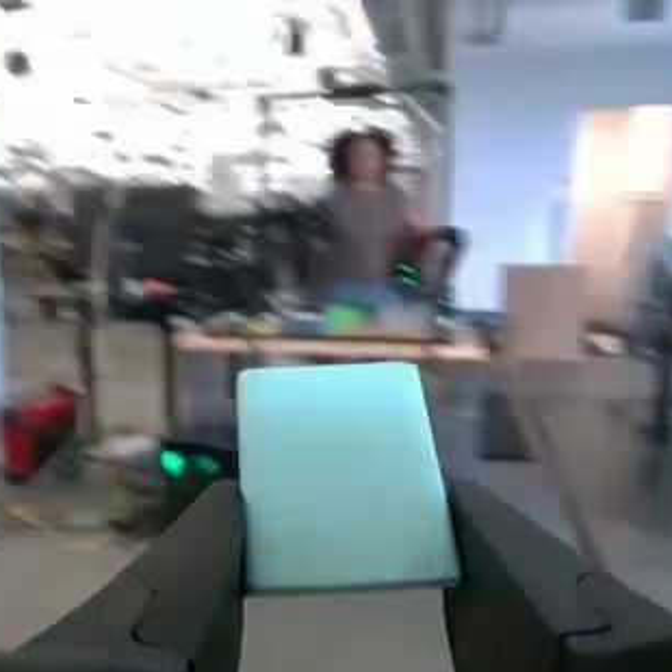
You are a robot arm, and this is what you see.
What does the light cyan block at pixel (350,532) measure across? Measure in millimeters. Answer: approximately 28 mm
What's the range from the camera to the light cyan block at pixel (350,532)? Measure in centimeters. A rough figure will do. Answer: approximately 9 cm
